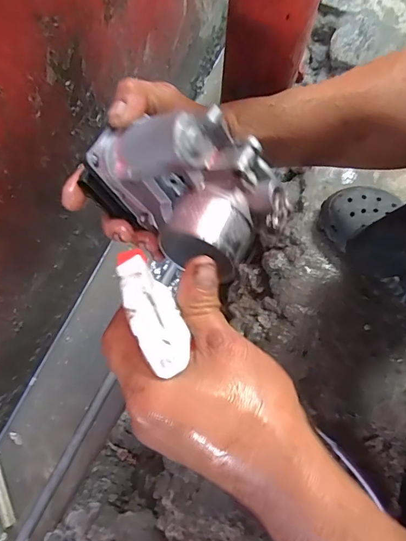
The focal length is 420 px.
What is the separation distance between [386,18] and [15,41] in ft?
2.149

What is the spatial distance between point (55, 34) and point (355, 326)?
57.6 cm

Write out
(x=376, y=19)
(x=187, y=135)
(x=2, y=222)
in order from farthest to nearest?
(x=376, y=19) > (x=2, y=222) > (x=187, y=135)

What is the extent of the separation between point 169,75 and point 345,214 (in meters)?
0.616

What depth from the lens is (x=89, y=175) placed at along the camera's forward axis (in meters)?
0.316

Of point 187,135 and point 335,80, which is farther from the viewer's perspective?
point 335,80

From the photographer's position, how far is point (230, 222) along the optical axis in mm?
292

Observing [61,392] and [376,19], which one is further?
[61,392]

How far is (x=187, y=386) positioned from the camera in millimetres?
199

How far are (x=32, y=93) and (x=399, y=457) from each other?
705 millimetres

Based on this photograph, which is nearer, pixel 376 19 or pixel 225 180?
pixel 225 180

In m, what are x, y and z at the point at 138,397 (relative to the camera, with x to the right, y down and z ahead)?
(-0.030, 0.061, 0.200)

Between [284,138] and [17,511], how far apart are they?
0.977 m

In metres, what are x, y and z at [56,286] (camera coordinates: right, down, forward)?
(-0.305, 0.039, 0.919)

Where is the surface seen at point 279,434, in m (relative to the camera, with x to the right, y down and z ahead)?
(0.036, 0.076, 0.189)

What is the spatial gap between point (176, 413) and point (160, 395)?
11mm

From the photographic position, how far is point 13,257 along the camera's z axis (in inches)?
28.38

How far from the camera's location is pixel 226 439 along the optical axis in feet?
0.630

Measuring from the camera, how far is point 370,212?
60.0 cm

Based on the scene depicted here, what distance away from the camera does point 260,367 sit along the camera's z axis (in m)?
0.211

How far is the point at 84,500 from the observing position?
736 millimetres

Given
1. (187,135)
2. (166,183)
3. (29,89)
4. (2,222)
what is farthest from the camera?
(2,222)

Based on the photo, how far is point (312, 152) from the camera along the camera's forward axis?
0.371 meters
